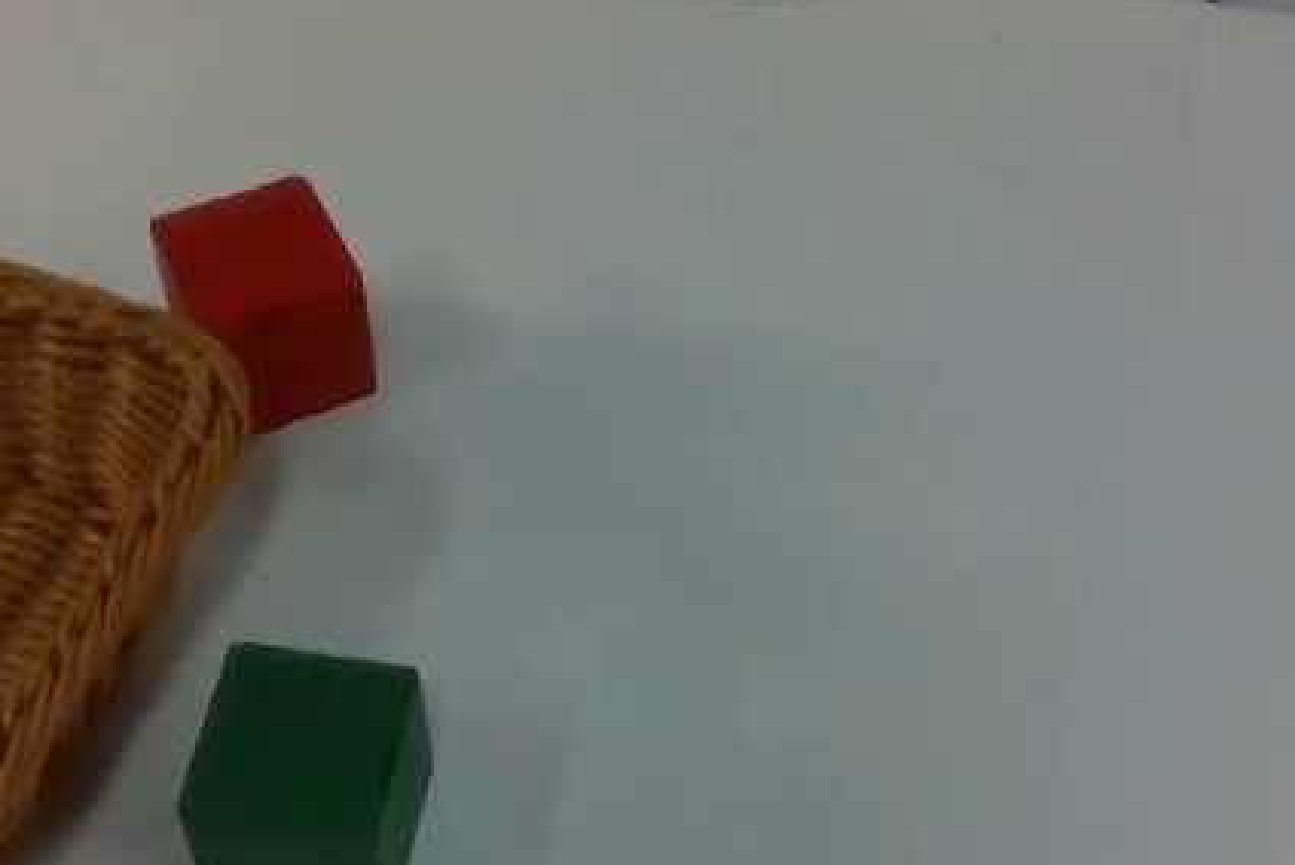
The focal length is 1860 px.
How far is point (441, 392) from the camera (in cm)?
57.1
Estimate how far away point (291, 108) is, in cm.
64.2
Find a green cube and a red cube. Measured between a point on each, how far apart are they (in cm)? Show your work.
Green cube: pixel (306, 784), depth ≈ 43.8 cm
Red cube: pixel (267, 298), depth ≈ 52.3 cm
Offset in the image plane ≈ 13.4 cm
Depth offset = 52.3 − 43.8 = 8.5 cm
Total distance = √(offset in the image plane² + depth offset²) = √(13.4² + 8.5²) = 15.9 cm
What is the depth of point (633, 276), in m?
0.599
